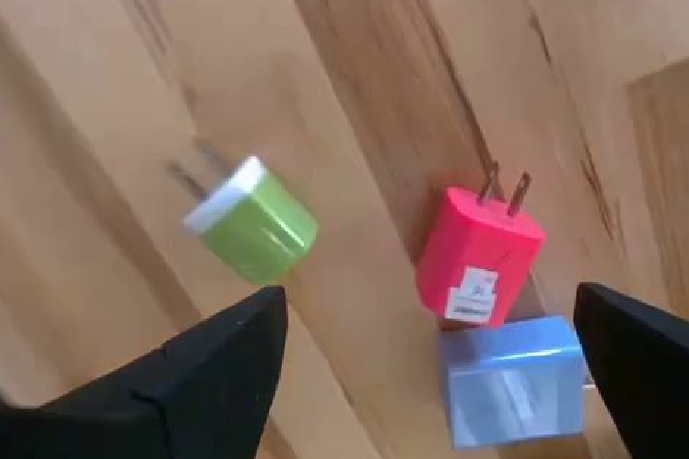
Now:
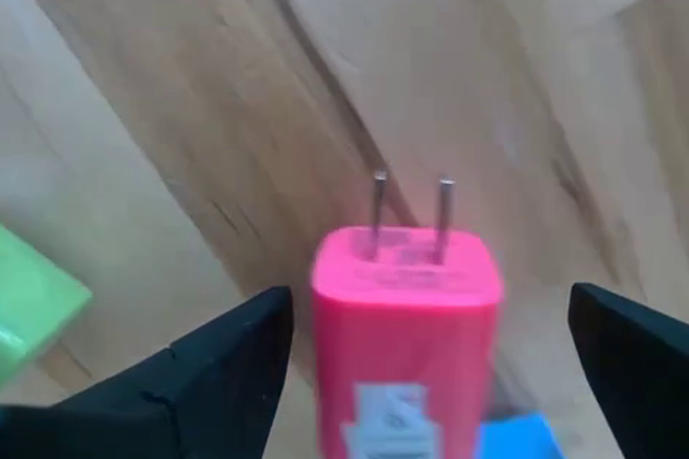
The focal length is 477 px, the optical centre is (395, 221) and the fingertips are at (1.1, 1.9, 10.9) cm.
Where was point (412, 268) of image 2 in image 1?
[500, 216]
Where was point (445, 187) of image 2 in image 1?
[522, 187]
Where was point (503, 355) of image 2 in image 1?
[540, 277]
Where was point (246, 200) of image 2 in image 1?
[407, 170]
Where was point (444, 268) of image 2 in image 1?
[515, 220]
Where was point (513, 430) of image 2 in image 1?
[542, 323]
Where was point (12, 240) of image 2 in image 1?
[285, 192]
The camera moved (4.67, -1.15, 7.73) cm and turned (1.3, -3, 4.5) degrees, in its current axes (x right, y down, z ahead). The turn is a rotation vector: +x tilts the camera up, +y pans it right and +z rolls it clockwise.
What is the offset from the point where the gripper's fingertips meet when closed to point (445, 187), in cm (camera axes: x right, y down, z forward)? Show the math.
Match in image 1: (522, 187)
Lens distortion: small
Corrected for the turn = (522, 187) rotated by (-1.3, 3, -4.5) degrees = (546, 186)
Disparity in x = 546 - 445 = 101 px
Pixels from centre = 546 - 395 = 151 px
Depth = (focal length * move right - pixels from centre * move ahead) / disparity = (477 * 4.67 - 151 * 7.73) / 101 = (2227.59 - 1167.23) / 101 = 1060.36 / 101 = 10.5 cm
Right of the camera = (x - centre x) * depth / focal length = (445 - 395) * 10.5 / 477 = 1.1 cm
Down from the camera = (y - centre y) * depth / focal length = (187 - 221) * 10.5 / 477 = -0.7 cm
Offset = (right, down, depth) - fingertips = (1.1, -0.7, 10.5) - (1.1, 1.9, 10.9) = (0.0, -2.6, -0.4) cm
If I closed now, would that point be between the fingertips? no
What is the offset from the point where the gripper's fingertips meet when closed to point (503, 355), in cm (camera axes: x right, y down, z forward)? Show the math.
Match in image 1: (540, 277)
Lens distortion: small
Corrected for the turn = (540, 277) rotated by (-1.3, 3, -4.5) degrees = (573, 276)
Disparity in y = 276 - 355 = -79 px
Pixels from centre = 276 - 221 = 55 px
Depth = (focal length * move down - pixels from centre * move ahead) / disparity = (477 * (-1.15) - 55 * 7.73) / (-79) = (-548.55 - 425.15) / (-79) = -973.7 / (-79) = 12.3 cm
Right of the camera = (x - centre x) * depth / focal length = (503 - 395) * 12.3 / 477 = 2.8 cm
Down from the camera = (y - centre y) * depth / focal length = (355 - 221) * 12.3 / 477 = 3.5 cm
Offset = (right, down, depth) - fingertips = (2.8, 3.5, 12.3) - (1.1, 1.9, 10.9) = (1.7, 1.6, 1.4) cm
If I closed now, would that point be between the fingertips? no
